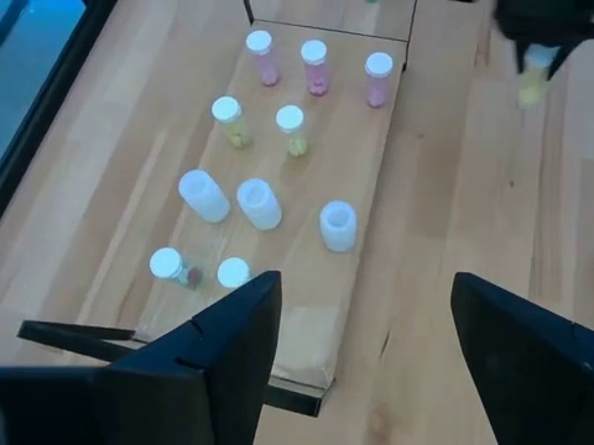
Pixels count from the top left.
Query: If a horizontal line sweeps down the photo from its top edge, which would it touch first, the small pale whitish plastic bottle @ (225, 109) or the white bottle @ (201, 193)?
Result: the small pale whitish plastic bottle
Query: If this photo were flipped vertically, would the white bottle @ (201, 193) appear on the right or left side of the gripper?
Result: left
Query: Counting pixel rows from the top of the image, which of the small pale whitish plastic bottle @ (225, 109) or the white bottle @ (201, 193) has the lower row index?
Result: the small pale whitish plastic bottle
